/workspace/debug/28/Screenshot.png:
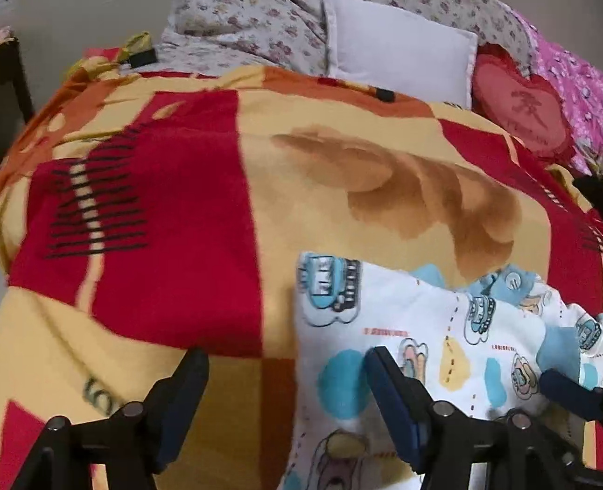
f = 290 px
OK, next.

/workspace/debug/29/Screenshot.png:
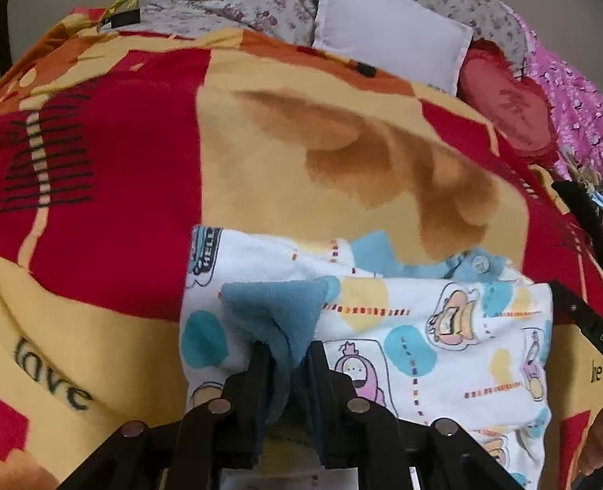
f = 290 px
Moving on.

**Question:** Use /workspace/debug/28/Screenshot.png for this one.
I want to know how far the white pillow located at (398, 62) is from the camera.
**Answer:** The depth is 20.0 inches.

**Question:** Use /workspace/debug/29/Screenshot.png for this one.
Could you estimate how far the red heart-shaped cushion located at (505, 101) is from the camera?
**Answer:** Its depth is about 21.7 inches.

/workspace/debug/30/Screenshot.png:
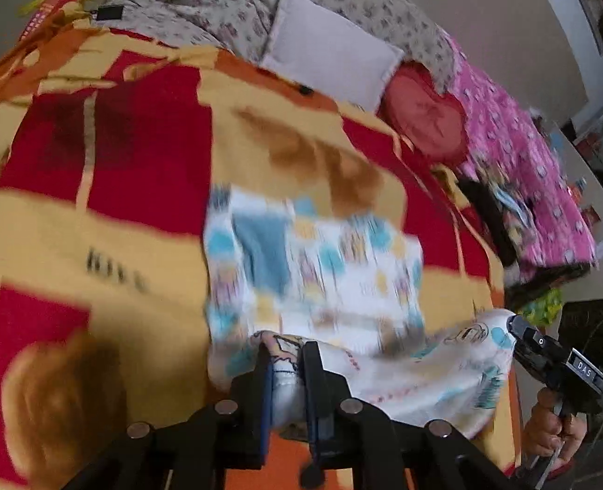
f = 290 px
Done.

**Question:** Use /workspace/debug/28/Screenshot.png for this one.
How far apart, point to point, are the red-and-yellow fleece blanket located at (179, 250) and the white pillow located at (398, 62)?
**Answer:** It's about 23.7 inches.

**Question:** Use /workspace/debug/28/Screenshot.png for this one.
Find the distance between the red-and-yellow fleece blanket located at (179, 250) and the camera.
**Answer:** Somewhere near 6.8 inches.

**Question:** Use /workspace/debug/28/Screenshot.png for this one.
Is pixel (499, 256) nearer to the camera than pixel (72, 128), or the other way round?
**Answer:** Pixel (499, 256), I think.

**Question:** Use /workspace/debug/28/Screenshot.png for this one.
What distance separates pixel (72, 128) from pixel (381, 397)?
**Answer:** Close to 18.3 inches.

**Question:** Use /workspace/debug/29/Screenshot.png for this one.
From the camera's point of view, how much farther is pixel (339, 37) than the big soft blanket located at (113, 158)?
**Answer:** Something like 13.2 inches.

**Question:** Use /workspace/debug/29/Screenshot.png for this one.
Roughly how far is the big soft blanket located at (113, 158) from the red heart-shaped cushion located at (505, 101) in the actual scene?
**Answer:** Roughly 33.4 inches in a straight line.

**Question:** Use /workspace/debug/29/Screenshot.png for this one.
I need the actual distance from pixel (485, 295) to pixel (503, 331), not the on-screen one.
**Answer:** The distance is about 1.1 inches.

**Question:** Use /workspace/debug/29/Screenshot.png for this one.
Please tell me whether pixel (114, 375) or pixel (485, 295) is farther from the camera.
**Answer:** It's pixel (485, 295).

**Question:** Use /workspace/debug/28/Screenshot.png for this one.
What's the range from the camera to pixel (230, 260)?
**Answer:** Somewhere near 6.7 inches.

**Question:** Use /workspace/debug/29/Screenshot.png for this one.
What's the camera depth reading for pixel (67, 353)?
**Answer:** Pixel (67, 353) sits about 3.9 inches away.

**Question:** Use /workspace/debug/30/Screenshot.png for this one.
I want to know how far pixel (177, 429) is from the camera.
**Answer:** The depth is 2.5 inches.

